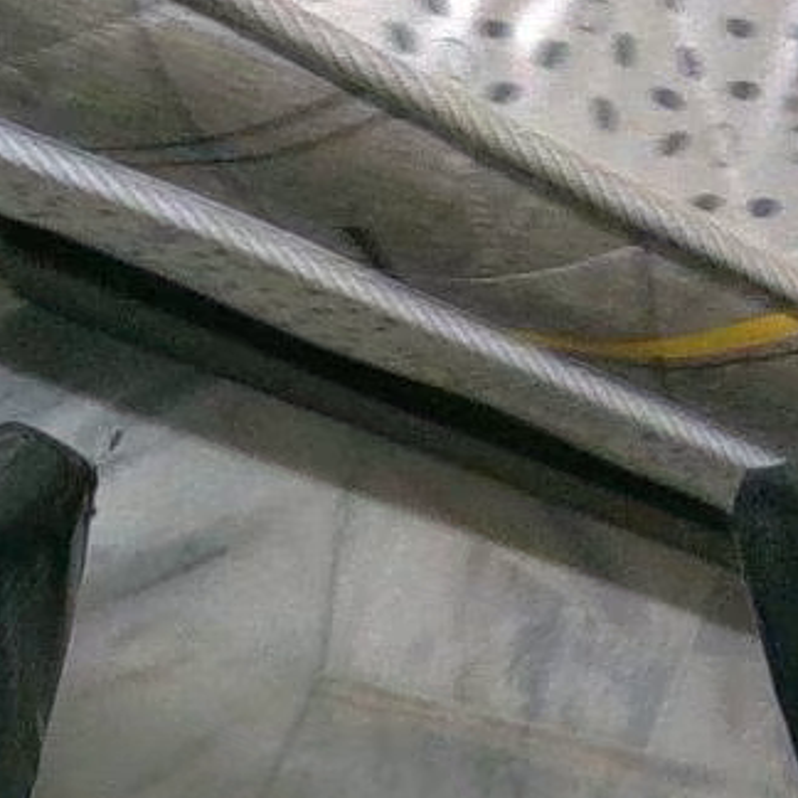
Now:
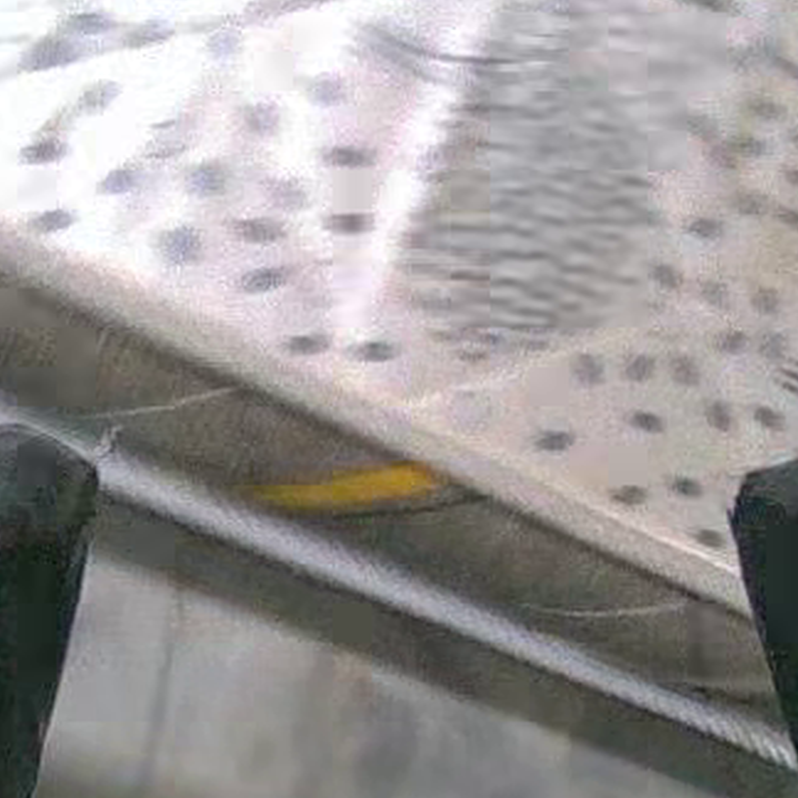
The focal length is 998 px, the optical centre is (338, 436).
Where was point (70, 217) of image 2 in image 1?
[516, 89]
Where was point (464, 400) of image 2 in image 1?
out of view
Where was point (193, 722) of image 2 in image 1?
[358, 616]
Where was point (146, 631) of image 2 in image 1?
[314, 531]
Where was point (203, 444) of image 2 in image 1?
[590, 301]
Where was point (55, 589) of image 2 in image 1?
on the gripper
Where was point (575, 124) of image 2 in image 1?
out of view
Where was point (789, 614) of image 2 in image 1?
on the gripper
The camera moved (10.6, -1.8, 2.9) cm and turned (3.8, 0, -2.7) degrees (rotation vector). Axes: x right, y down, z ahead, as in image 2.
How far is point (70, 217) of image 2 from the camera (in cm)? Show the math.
In image 1: (516, 89)
Lens distortion: small
With the camera's turn undone = (516, 89) rotated by (-3.8, 0, 2.7) degrees = (527, 170)
Disparity in x = 527 - 70 = 457 px
Pixels from centre = 527 - 338 = 189 px
Depth = (focal length * move right - pixels from centre * move ahead) / disparity = (998 * 10.6 - 189 * 2.9) / 457 = (10578.8 - 548.1) / 457 = 10030.7 / 457 = 21.9 cm
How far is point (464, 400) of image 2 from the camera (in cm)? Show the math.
In image 1: out of view, so can't triangulate
Estimated depth ~ 24.4 cm
